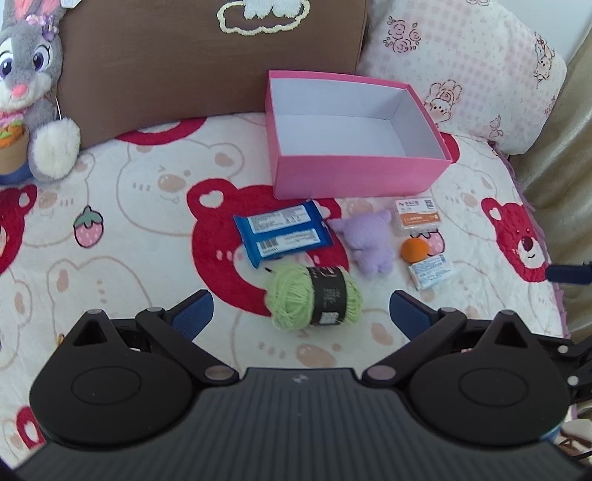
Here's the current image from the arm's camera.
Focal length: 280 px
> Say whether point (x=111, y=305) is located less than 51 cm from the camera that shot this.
yes
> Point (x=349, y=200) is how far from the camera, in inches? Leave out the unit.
18.0
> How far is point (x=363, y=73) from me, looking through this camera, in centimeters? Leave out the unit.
49.4
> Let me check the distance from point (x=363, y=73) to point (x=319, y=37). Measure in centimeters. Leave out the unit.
14.3
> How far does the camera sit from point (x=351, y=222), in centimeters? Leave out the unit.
40.7
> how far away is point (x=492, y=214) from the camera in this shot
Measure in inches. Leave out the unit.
19.3
